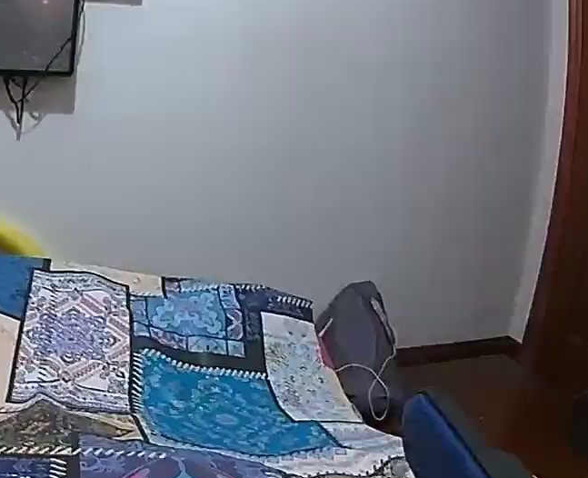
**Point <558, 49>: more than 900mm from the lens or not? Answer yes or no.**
yes

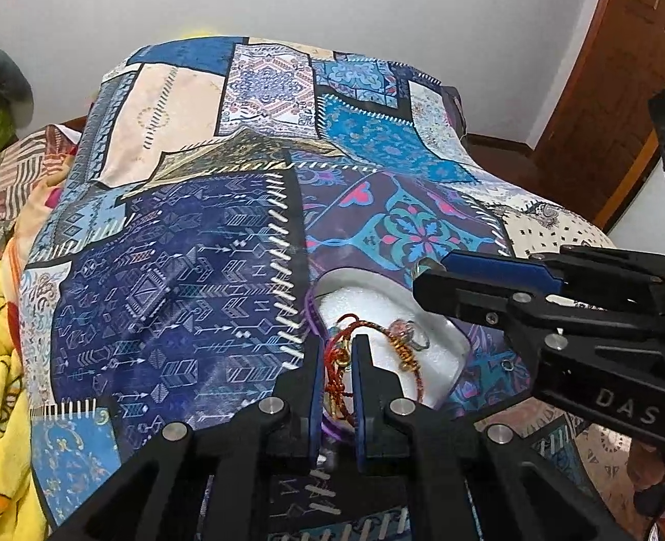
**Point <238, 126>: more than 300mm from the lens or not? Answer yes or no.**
yes

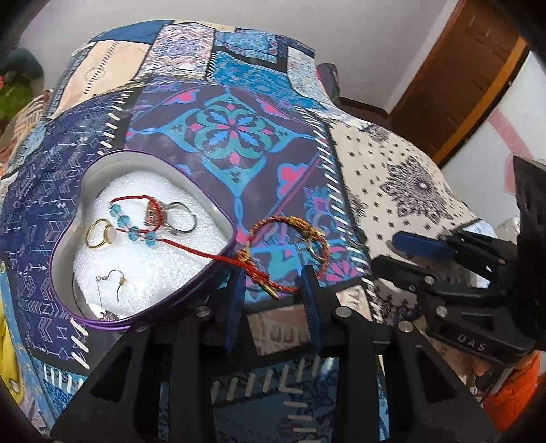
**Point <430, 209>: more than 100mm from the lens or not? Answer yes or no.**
yes

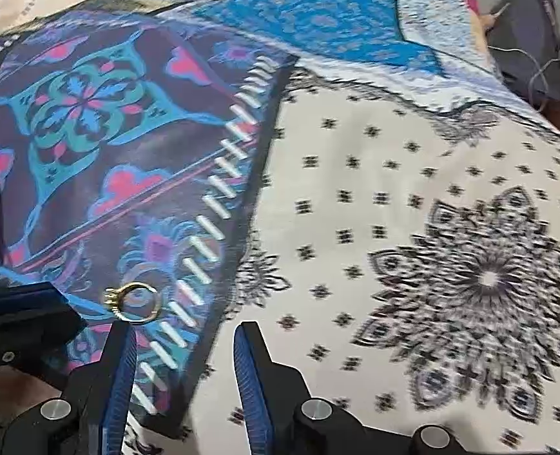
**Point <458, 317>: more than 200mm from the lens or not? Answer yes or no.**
no

